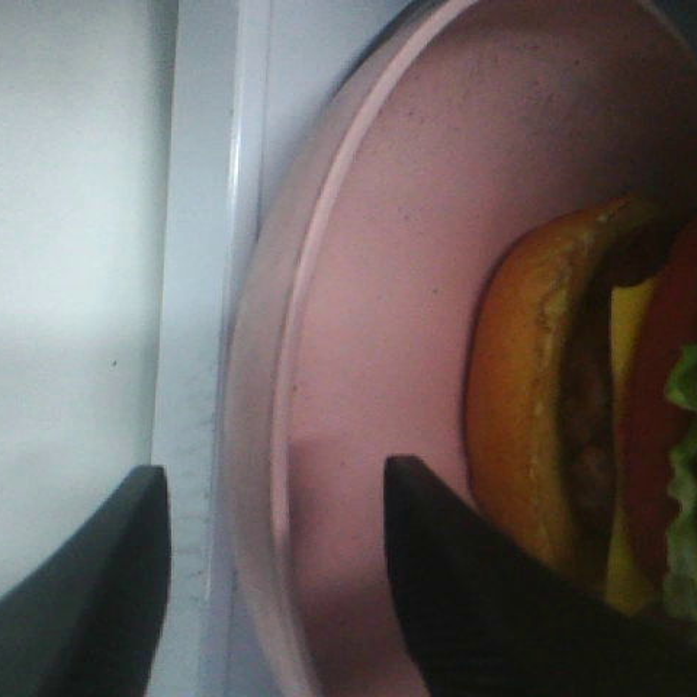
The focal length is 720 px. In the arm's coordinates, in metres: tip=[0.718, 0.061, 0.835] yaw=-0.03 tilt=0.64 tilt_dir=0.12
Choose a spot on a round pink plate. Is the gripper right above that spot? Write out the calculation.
Round pink plate: at (388, 292)
Where the gripper would land: (266, 506)
Gap right in the picture ≈ 0.067 m
Gap up in the picture ≈ 0.020 m
Picture right, in the arm's axes = (cos(yaw), sin(yaw)) = (cos(-0.03), sin(-0.03)) = (1.000, -0.030)
Picture up, in the arm's axes = (-sin(yaw), cos(yaw)) = (0.030, 1.000)
Move = gap right × picture right + gap up × picture up = 0.067 × (1.000, -0.030) + 0.020 × (0.030, 1.000) = (0.068, 0.018) m
New position = tip + move = (0.718, 0.061) + (0.068, 0.018) = (0.786, 0.079) m
Distance to move = √(0.068² + 0.018²) = 0.070 m
Lined up (within 0.02 m)? 0.070 ≥ 0.02, so no
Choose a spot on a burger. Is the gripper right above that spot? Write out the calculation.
Burger: at (562, 420)
Where the gripper would land: (266, 506)
Gap right in the picture ≈ 0.092 m
Gap up in the picture ≈ -0.008 m (as if seen from straight overhead; perspective puts the point's pixel above the landing spot)
Picture right, in the arm's axes = (cos(yaw), sin(yaw)) = (cos(-0.03), sin(-0.03)) = (1.000, -0.030)
Picture up, in the arm's axes = (-sin(yaw), cos(yaw)) = (0.030, 1.000)
Move = gap right × picture right + gap up × picture up = 0.092 × (1.000, -0.030) + (-0.008) × (0.030, 1.000) = (0.092, -0.011) m
New position = tip + move = (0.718, 0.061) + (0.092, -0.011) = (0.810, 0.050) m
Distance to move = √(0.092² + (-0.011)²) = 0.093 m
Lined up (within 0.02 m)? 0.093 ≥ 0.02, so no
